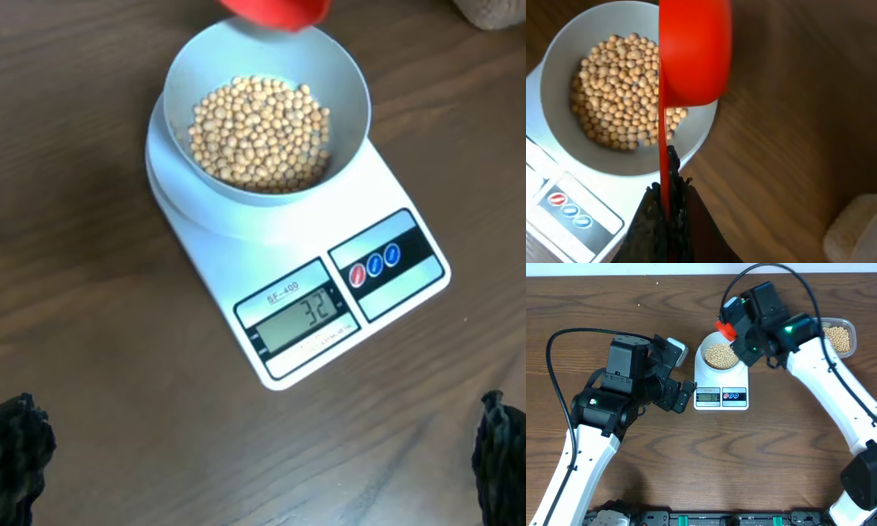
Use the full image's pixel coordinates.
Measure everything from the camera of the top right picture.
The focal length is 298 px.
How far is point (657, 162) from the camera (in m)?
0.21
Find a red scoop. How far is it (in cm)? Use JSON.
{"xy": [694, 34], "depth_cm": 11.3}
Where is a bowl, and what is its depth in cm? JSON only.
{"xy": [567, 54], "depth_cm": 21.3}
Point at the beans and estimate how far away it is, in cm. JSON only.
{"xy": [616, 92], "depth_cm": 23.1}
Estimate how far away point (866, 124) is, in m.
0.30
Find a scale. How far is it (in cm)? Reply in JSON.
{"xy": [533, 182], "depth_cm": 25.1}
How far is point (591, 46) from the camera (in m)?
0.23
